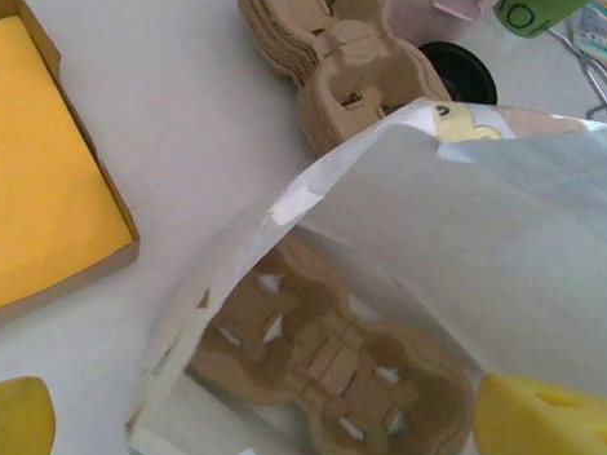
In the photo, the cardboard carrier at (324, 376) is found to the right of the gripper.
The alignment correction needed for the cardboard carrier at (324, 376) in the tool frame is 1.8 inches right and 6.9 inches down.
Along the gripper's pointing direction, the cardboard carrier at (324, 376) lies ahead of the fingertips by 7.6 inches.
